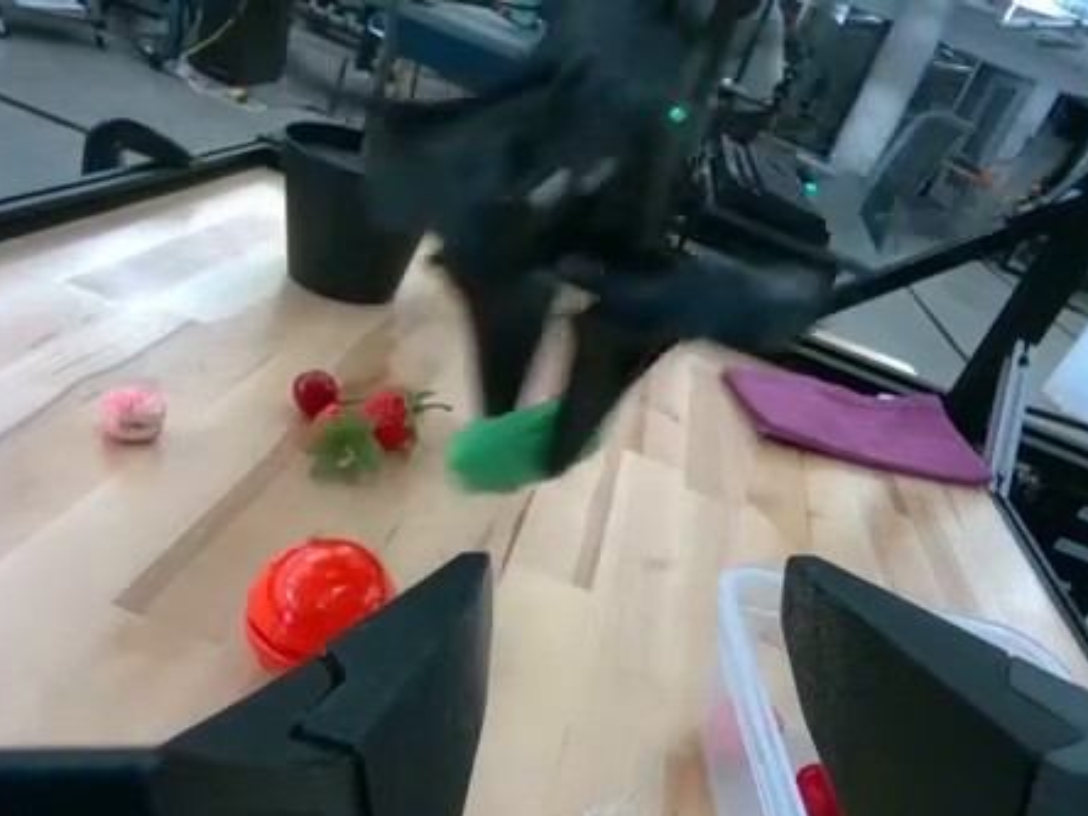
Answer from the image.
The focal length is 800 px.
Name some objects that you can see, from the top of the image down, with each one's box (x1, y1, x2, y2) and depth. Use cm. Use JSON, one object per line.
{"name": "purple cloth", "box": [723, 368, 990, 485], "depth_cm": 69.9}
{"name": "red toy fruit", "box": [292, 370, 341, 419], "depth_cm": 43.0}
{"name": "pink ball", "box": [100, 387, 167, 444], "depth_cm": 36.3}
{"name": "red strawberry", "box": [360, 390, 446, 451], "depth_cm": 42.6}
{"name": "red strawberry", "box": [306, 404, 382, 483], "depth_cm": 41.0}
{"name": "red toy fruit", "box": [245, 539, 395, 671], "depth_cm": 28.0}

